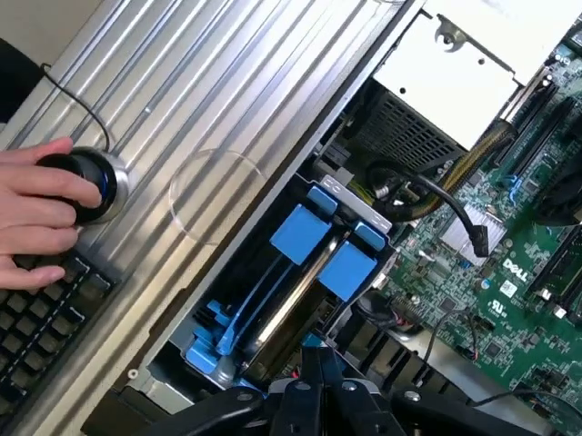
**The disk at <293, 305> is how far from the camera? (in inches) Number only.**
7.6

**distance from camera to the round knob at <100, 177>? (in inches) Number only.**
12.4

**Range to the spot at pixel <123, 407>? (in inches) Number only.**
6.7

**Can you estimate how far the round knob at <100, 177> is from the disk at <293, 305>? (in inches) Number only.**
8.9

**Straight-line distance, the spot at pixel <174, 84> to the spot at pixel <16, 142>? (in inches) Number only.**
6.4

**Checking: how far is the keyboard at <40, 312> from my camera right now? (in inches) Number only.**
12.2

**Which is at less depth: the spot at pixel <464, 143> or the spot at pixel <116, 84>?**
spot at pixel <464, 143>

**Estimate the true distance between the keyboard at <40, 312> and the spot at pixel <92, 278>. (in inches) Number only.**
2.0

